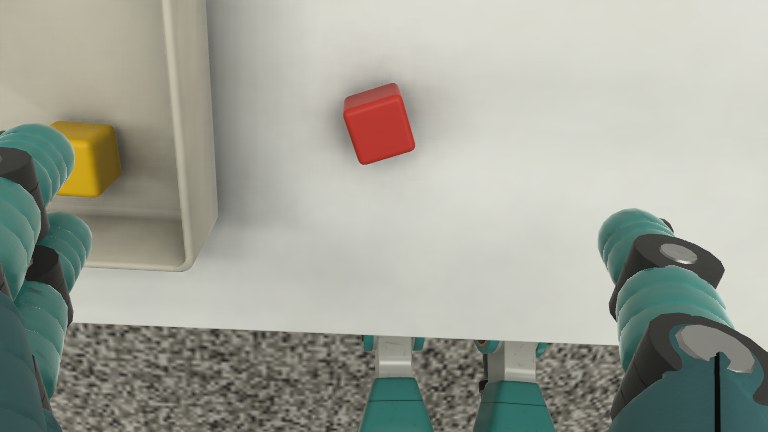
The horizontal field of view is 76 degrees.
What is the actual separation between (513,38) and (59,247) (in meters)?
0.205

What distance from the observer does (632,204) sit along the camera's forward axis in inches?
11.10

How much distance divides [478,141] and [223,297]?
6.85 inches

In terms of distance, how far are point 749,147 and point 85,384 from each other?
1623 millimetres

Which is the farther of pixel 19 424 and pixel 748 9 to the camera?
pixel 748 9

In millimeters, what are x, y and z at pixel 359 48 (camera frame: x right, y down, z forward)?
(-12, -79, 235)

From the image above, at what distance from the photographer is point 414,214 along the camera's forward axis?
0.910 feet

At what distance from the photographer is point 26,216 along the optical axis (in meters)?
0.087

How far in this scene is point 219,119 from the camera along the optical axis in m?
0.247

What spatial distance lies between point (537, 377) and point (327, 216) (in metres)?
1.393

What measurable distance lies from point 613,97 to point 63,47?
26.3 centimetres

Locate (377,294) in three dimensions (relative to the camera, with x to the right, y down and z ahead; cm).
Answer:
(-0.4, 4.8, 30.2)

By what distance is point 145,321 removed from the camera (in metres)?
0.301

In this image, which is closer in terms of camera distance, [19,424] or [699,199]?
[19,424]

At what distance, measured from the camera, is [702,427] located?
0.065 metres

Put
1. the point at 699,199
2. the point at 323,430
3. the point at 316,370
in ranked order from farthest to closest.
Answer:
the point at 323,430
the point at 316,370
the point at 699,199

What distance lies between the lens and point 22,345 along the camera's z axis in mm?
61

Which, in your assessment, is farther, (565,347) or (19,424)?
(565,347)

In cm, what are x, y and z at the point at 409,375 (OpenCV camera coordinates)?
(3.9, 24.3, 75.5)

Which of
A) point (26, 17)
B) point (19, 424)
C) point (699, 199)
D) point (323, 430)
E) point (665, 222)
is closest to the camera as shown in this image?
point (19, 424)

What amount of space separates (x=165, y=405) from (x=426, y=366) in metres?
0.775

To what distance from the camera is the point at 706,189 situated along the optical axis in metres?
0.280

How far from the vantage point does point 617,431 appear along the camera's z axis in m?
0.071
